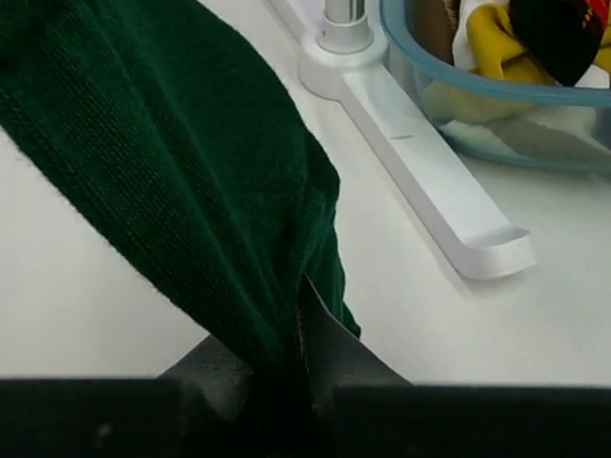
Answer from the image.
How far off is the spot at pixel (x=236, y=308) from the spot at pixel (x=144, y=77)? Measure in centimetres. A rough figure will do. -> 4
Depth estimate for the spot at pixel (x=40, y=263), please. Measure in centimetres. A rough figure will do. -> 28
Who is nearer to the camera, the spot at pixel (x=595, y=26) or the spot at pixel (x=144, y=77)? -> spot at pixel (x=144, y=77)
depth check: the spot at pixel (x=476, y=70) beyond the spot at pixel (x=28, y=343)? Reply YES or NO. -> YES
